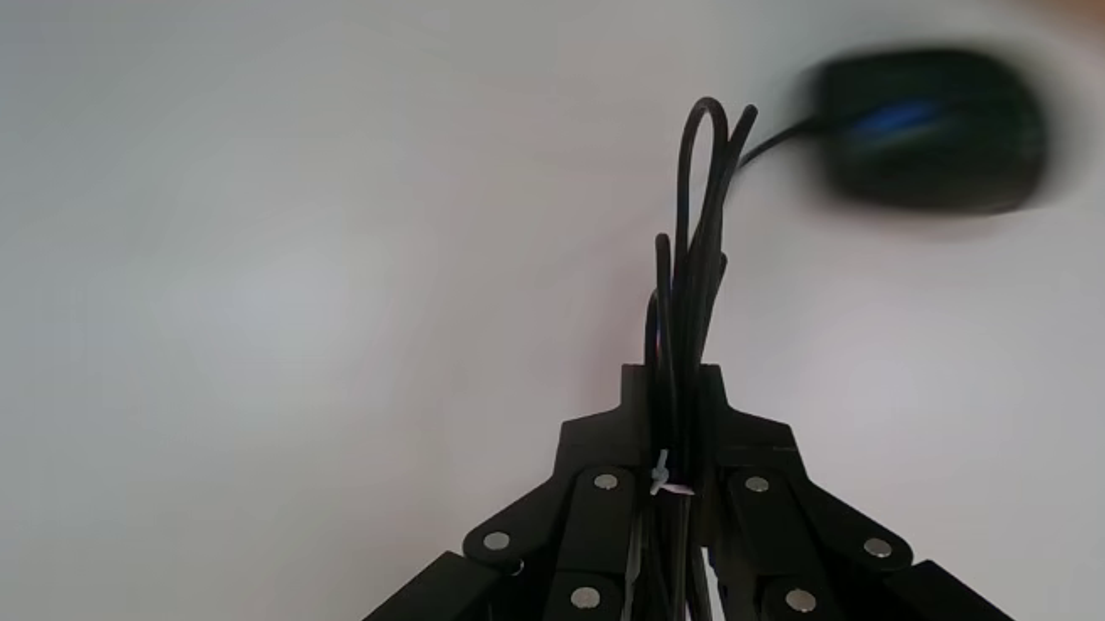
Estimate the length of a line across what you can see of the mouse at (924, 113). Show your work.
Physical size ≈ 5.5 cm
Edge pixels: (920, 210), (928, 47)
Apparent size = √((928 − 920)² + (210 − 47)²) = 163 px
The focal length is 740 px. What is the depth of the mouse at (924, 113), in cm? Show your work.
Depth = focal length × physical size ÷ apparent size = 740 × 5.5 ÷ 163 = 25.0 cm
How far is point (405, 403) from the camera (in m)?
0.214
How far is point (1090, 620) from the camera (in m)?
0.279
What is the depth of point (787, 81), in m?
0.258
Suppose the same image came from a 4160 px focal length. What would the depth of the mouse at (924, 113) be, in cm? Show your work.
Depth = focal length × physical size ÷ apparent size = 4160 × 5.5 ÷ 163 = 140.4 cm
